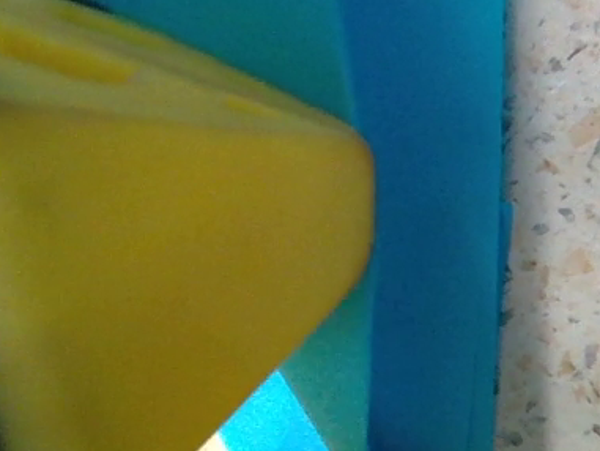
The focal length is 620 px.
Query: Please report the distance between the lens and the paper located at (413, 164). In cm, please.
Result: 8.8 centimeters
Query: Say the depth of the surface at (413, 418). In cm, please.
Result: 8.7 centimeters
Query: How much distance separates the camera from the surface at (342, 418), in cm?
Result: 8.5 centimeters
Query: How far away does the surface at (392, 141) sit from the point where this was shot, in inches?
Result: 3.5 inches
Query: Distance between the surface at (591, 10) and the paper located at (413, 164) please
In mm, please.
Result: 30 millimeters
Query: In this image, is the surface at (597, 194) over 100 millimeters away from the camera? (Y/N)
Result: N
